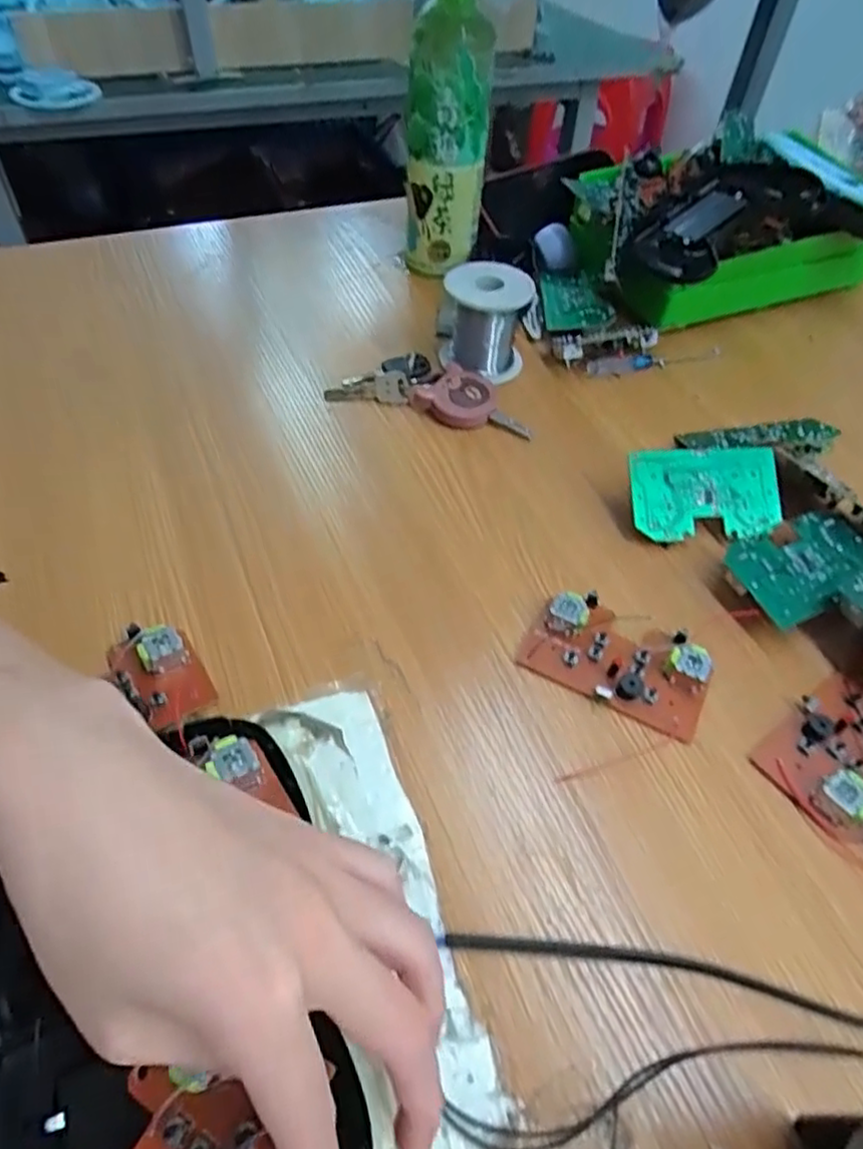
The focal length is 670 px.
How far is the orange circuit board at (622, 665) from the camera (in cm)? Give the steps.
Endpoints: (535, 620), (704, 701)
Real span ≈ 9.5 cm
Apparent span = √((704 - 535)² + (701 - 620)²) = 187 px
Distance from the camera = focal length · real span / apparent span = 670 · 9.5 / 187 = 34.0 cm
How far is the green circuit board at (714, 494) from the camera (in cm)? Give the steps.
Endpoints: (630, 500), (779, 488)
Real span ≈ 9.0 cm
Apparent span = √((779 - 630)² + (500 - 488)²) = 149 px
Distance from the camera = focal length · real span / apparent span = 670 · 9.0 / 149 = 40.5 cm
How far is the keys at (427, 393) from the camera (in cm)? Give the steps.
Endpoints: (323, 393), (531, 436)
Real span ≈ 15.2 cm
Apparent span = √((531 - 323)² + (436 - 393)²) = 212 px
Distance from the camera = focal length · real span / apparent span = 670 · 15.2 / 212 = 48.0 cm
